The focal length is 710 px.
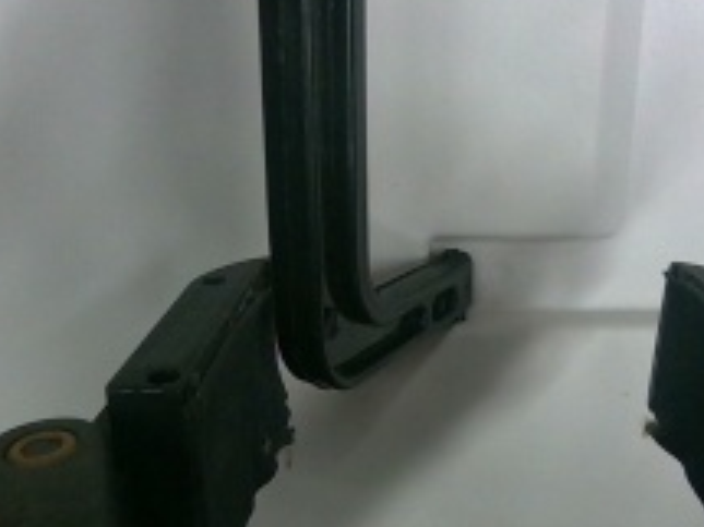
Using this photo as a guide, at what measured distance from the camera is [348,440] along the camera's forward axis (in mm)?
135

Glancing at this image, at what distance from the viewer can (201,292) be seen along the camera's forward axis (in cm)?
9.1

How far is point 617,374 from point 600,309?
0.53 inches

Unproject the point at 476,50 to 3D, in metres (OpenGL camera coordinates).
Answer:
(0.021, 0.035, -0.118)

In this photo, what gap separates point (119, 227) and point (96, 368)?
2.3 centimetres

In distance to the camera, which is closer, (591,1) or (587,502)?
(591,1)

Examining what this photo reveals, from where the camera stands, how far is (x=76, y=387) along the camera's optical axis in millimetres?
118

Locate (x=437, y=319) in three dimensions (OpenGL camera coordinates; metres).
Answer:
(0.014, -0.009, -0.114)

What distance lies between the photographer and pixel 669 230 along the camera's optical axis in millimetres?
124

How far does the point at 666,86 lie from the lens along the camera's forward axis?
0.119 m

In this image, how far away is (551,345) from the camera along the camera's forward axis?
5.08 inches

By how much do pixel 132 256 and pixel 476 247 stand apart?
0.057 metres

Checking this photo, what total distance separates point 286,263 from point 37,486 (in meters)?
0.030

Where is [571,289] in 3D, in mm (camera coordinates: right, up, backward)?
(40, -5, -127)

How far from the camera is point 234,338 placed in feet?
0.266

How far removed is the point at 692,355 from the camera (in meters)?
0.088

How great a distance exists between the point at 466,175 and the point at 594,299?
0.033 metres

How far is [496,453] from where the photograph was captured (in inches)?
5.28
